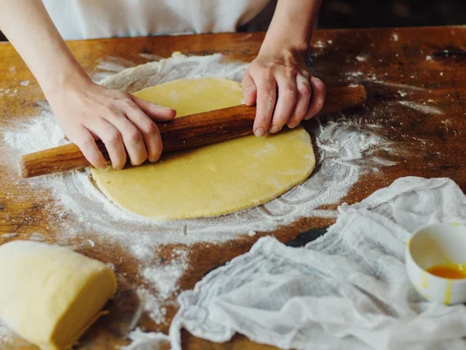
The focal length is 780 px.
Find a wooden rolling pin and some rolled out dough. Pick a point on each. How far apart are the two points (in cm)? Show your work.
Wooden rolling pin: at (183, 131), depth ~ 92.8 cm
Rolled out dough: at (209, 163), depth ~ 93.2 cm
Offset in the image plane ~ 4.9 cm
Depth offset = 93.2 - 92.8 = 0.4 cm
Distance = sqrt(offset in the image plane**2 + depth offset**2) = sqrt(4.9**2 + 0.4**2) = 4.9 cm
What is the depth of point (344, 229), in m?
0.840
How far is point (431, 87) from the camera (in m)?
1.045
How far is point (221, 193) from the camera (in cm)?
89.2
